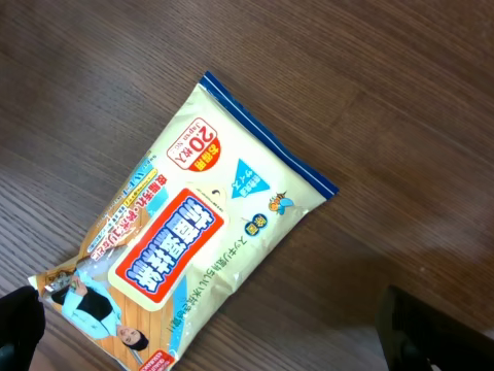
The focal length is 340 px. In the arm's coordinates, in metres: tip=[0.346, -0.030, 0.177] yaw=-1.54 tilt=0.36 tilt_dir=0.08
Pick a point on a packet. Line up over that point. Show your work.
Packet: pixel (217, 192)
Where the gripper would land: (213, 210)
Gap right in the image: about 0.003 m
Gap up in the image: about 0.014 m
Image right, in the arm's axes = (cos(yaw), sin(yaw)) = (cos(-1.54), sin(-1.54)) = (0.031, -1.000)
Image up, in the arm's axes = (-sin(yaw), cos(yaw)) = (1.000, 0.031)
Move = gap right * image right + gap up * image up = 0.003 * (0.031, -1.000) + 0.014 * (1.000, 0.031) = (0.014, -0.003) m
Goal = tip + move = (0.346, -0.030) + (0.014, -0.003) = (0.360, -0.033) m
Distance to move = sqrt(0.014^2 + (-0.003)^2) = 0.014 m
Lined up to begin with (within 0.02 m)? 0.014 < 0.02, so yes
